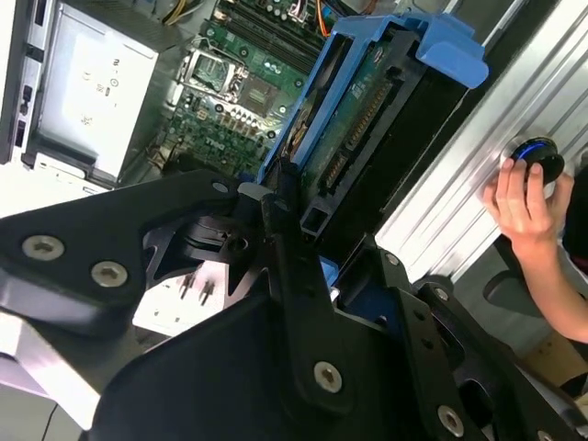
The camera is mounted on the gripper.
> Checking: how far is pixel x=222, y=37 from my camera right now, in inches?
16.5 inches
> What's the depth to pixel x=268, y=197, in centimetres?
12.1 centimetres
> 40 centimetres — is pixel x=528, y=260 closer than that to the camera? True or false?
false
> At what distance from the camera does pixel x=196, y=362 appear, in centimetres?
6.4 centimetres
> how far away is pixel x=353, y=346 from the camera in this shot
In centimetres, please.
8.2 centimetres
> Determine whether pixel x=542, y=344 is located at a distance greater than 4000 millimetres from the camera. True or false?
false
